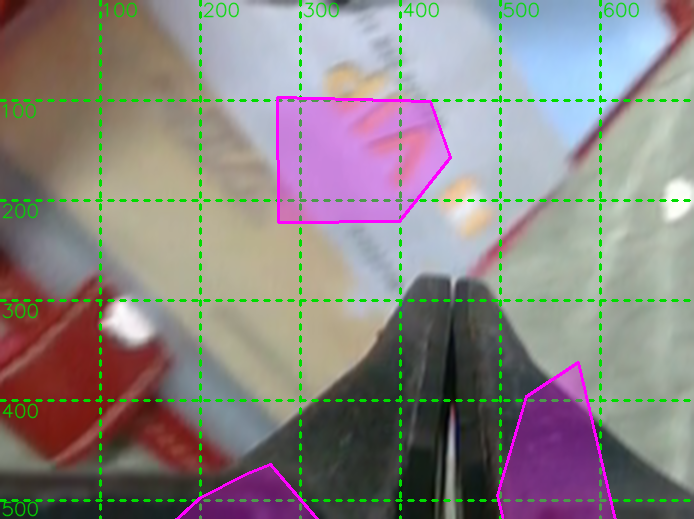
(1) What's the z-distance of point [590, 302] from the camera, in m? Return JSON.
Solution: {"value_m": 0.233}
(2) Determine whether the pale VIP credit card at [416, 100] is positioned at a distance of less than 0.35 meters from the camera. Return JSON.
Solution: {"value": true}
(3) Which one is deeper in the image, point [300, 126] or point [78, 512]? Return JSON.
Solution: {"value": "point [300, 126]"}
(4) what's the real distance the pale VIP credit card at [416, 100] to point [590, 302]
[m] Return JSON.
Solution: {"value_m": 0.070}
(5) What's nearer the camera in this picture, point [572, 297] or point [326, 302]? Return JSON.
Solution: {"value": "point [326, 302]"}
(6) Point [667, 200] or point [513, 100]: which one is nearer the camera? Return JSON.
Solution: {"value": "point [513, 100]"}
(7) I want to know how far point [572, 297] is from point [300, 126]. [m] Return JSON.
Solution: {"value_m": 0.082}
